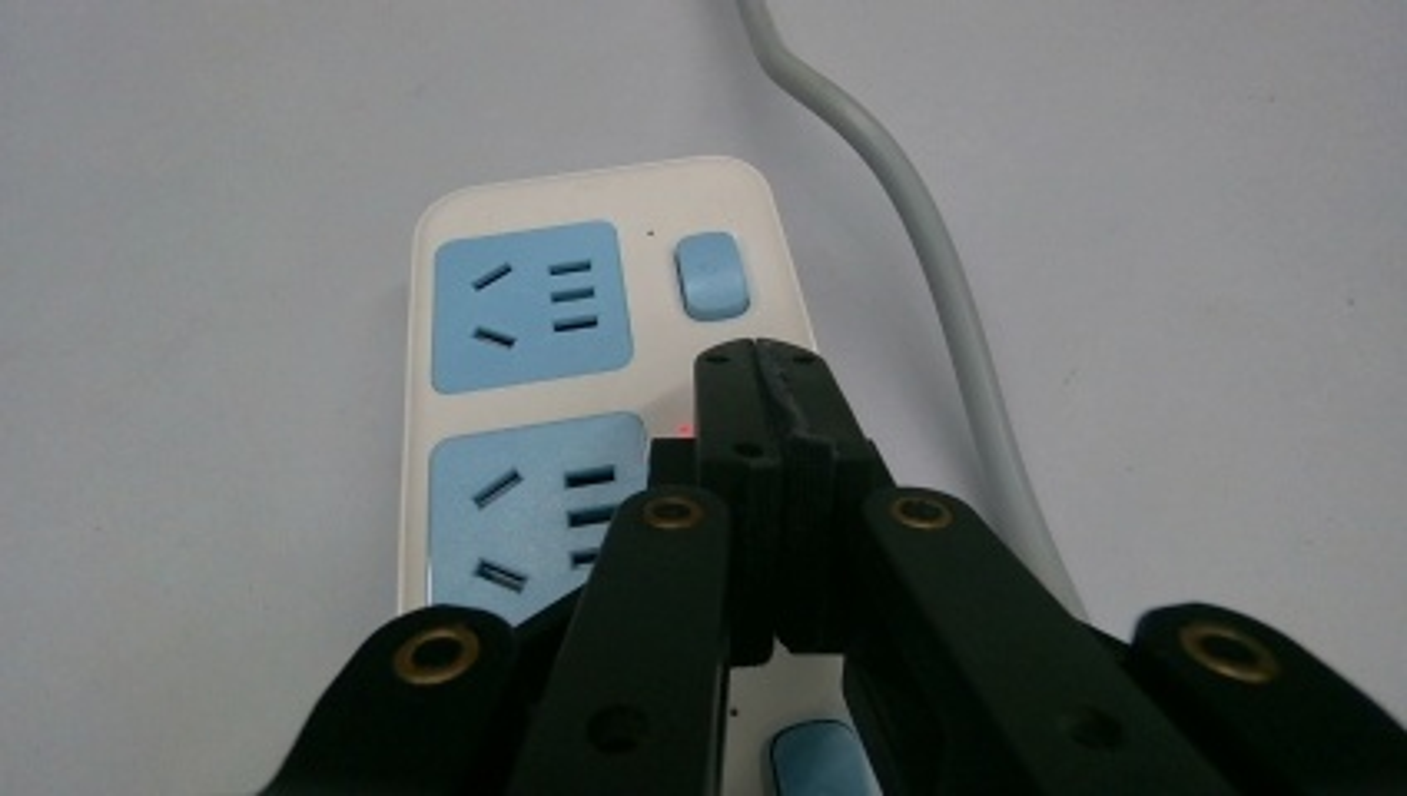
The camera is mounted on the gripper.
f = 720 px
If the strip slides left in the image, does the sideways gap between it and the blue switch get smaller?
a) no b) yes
a
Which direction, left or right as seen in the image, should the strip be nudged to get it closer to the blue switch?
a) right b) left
a
